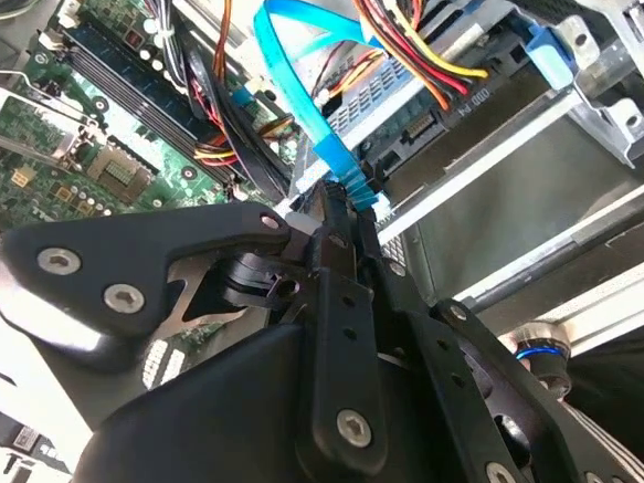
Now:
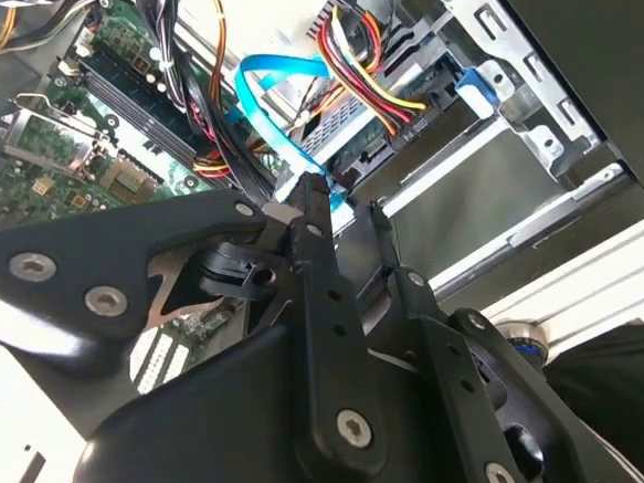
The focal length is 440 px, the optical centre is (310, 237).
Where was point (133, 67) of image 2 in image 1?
[124, 42]
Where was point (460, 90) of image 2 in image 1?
[532, 52]
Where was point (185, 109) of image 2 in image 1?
[185, 89]
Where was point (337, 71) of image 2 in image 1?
[379, 30]
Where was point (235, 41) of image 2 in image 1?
[240, 14]
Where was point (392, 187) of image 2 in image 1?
[436, 174]
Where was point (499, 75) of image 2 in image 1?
[583, 35]
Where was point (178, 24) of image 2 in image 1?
out of view
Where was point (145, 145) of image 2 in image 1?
[138, 131]
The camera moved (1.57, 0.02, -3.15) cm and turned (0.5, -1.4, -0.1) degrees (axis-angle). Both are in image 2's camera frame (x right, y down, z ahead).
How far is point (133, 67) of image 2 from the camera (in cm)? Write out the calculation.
Match in image 1: (124, 42)
Lens distortion: small
Corrected for the turn = (124, 42) rotated by (-0.5, 1.4, 0.1) degrees = (138, 48)
Parallax in y = 48 − 67 = -19 px
Pixels from centre = 48 − 237 = -189 px
Depth = (focal length × move down − pixels from centre × move ahead) / parallax = (440 × 0.02 − (-189) × (-3.15)) / (-19) = (8.8 − 595.35) / (-19) = -586.55 / (-19) = 30.9 cm
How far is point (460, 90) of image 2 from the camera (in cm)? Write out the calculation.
Match in image 1: (532, 52)
Lens distortion: small
Corrected for the turn = (532, 52) rotated by (-0.5, 1.4, 0.1) degrees = (545, 55)
Parallax in x = 545 − 460 = 85 px
Pixels from centre = 545 − 310 = 235 px
Depth = (focal length × move right − pixels from centre × move ahead) / parallax = (440 × 1.57 − 235 × (-3.15)) / 85 = (690.8 − (-740.25)) / 85 = 1431.05 / 85 = 16.8 cm
